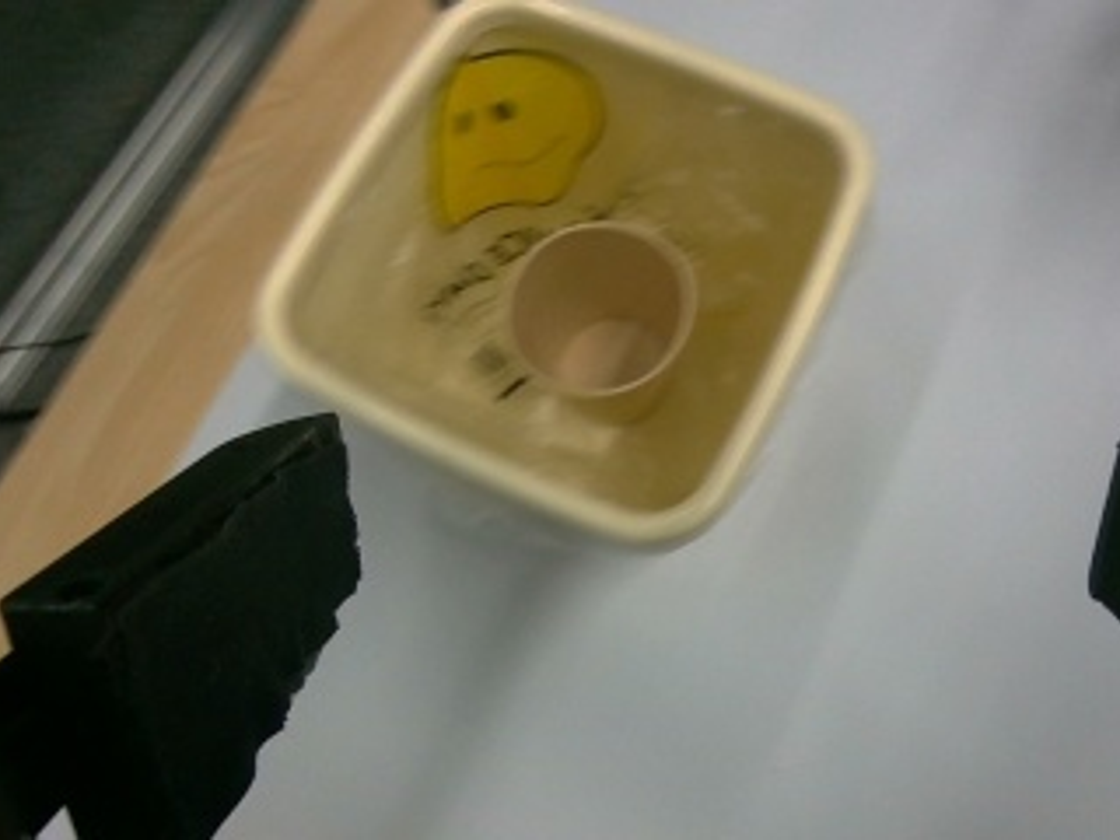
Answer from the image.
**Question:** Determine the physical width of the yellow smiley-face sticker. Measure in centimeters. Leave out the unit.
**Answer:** 6.5

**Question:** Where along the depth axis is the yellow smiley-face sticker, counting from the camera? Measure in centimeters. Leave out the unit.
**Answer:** 29.0

